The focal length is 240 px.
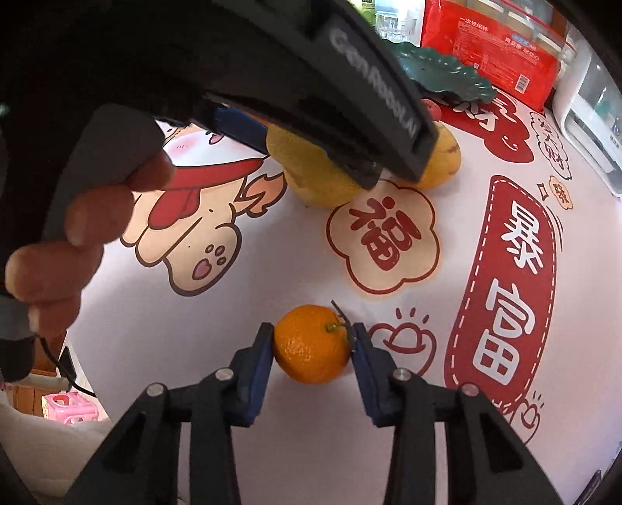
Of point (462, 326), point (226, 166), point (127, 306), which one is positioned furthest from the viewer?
point (226, 166)

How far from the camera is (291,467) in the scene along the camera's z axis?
10.6 cm

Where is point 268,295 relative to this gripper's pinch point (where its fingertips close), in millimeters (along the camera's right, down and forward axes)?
(-28, -19, 16)

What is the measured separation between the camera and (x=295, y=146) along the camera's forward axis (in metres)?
0.11

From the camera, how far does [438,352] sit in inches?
4.83

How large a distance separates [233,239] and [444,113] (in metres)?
0.27

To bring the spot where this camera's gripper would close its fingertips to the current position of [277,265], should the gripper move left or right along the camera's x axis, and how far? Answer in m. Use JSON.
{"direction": "left", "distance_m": 0.023}

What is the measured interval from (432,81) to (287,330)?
0.30 meters

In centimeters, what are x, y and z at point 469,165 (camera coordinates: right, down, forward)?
(14.7, -9.6, 17.2)

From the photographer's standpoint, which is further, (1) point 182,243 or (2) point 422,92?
(2) point 422,92

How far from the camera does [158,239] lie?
17.0 centimetres

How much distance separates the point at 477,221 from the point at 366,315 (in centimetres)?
11.7

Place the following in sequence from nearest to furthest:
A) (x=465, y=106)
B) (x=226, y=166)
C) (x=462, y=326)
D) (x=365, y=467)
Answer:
(x=365, y=467) < (x=462, y=326) < (x=226, y=166) < (x=465, y=106)

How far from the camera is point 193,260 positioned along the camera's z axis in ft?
0.52

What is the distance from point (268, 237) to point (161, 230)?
101 mm

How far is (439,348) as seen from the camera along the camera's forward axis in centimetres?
12.3

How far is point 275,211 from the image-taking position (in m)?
0.17

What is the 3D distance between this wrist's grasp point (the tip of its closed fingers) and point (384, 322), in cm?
4.2

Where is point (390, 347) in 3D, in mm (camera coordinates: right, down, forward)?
(46, 47, 127)

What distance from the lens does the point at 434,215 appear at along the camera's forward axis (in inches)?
6.11

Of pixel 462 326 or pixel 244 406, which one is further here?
pixel 462 326

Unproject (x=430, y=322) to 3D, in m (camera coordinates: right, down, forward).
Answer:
(0.073, 0.034, 0.130)

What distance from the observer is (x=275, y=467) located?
106mm

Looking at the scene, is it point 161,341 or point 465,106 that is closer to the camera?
point 161,341

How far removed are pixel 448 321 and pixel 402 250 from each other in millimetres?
56

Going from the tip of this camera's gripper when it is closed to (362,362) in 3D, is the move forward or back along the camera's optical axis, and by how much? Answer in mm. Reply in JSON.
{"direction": "back", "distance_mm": 39}

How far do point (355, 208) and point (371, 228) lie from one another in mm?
19
